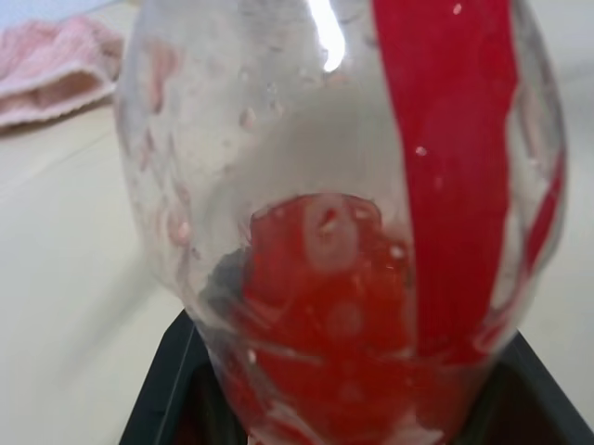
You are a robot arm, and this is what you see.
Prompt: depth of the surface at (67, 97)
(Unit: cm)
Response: 32.4 centimeters.

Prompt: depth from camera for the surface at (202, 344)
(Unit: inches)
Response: 2.6 inches.

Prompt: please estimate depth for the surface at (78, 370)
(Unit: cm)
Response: 14.8 centimeters.

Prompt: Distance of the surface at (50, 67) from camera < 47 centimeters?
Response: Yep.

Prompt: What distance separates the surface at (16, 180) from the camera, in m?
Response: 0.257 meters.

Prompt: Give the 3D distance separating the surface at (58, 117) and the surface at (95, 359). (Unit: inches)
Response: 10.5 inches.

